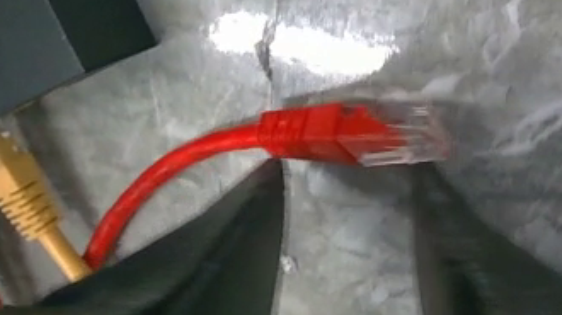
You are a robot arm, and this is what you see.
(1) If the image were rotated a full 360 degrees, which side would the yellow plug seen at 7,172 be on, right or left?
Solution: left
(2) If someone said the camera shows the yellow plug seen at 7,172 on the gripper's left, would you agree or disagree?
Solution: agree
